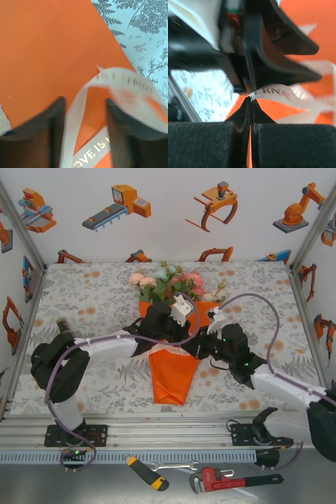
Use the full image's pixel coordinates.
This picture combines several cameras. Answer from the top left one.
Would the gripper have to move left or right to meet the cream ribbon near [121, 81]?

right

what's the forward distance to the cream ribbon near [121, 81] from the fingertips along the tool axis
Roughly is fine.

approx. 4 cm

